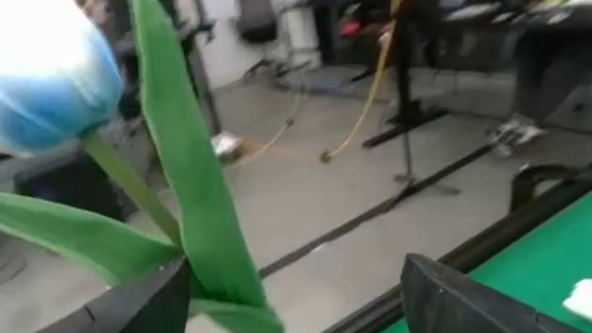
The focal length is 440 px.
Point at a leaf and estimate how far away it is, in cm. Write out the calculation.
Position in the image: (83, 235)
Edge pixels: (58, 253), (79, 209)
Apparent size = sqrt((79 - 58)^2 + (253 - 209)^2) = 49 px
Physical size: about 1.1 cm
Distance = focal length * physical size / apparent size = 440 * 1.1 / 49 = 9.9 cm
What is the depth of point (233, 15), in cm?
509.0
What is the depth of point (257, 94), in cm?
478.0
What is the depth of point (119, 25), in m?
2.752
